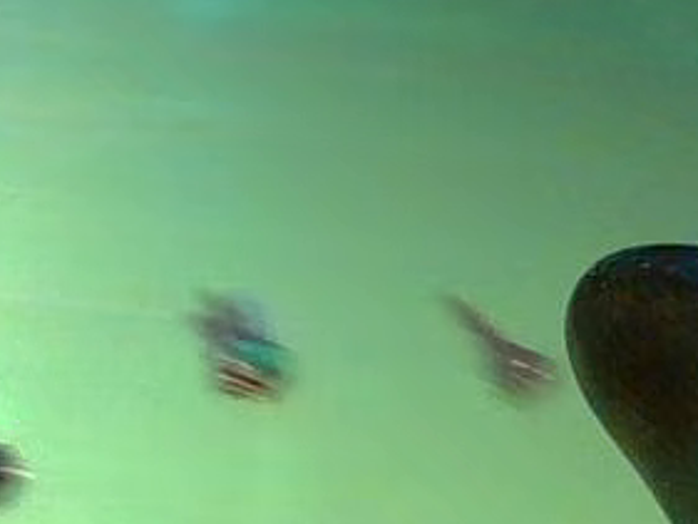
From where this photo was taken, how far away is pixel (147, 132)?
Approximately 0.459 m.
Quick check: how far is pixel (500, 336) from pixel (386, 234)?
Approximately 0.067 m.
How far into the scene is pixel (383, 430), counting from the camera?
Approximately 0.357 m.
